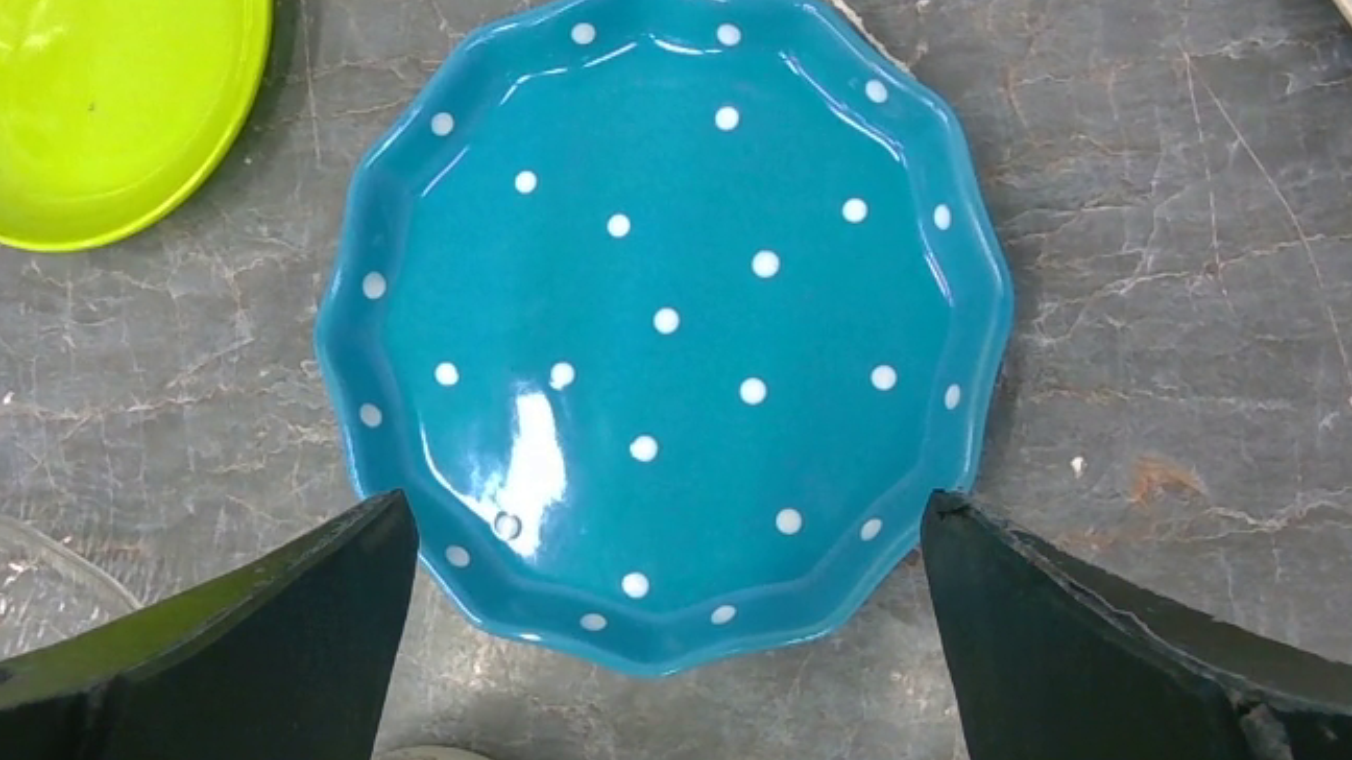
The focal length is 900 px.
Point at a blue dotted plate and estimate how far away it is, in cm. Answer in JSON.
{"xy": [664, 318], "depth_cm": 26.6}
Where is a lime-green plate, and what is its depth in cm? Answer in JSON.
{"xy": [74, 51], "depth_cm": 31.5}
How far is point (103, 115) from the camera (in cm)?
31.2
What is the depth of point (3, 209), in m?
0.308
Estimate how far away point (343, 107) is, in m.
0.300
